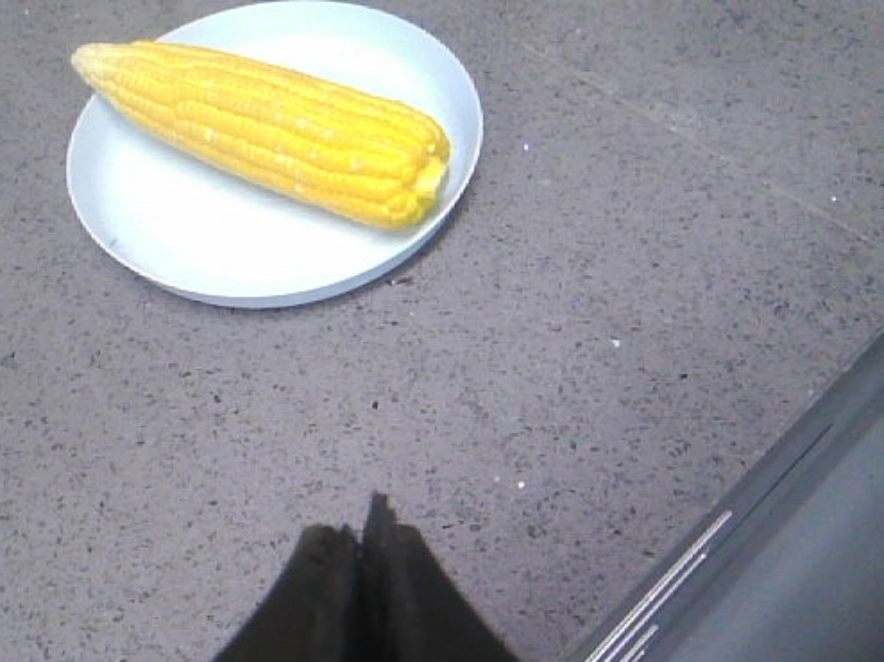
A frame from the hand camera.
Planning a pinch grasp: is the corn narrower than the 60mm finger gap? Write 1 for yes and 0 for no. Answer: 1
what's the real distance the corn near 353,152 to the plate near 206,233
Report lengths in mm. No need to be exact. Answer: 78mm
Guess how far the corn is from the lens. Report lengths in mm. No need to be exact. Answer: 344mm
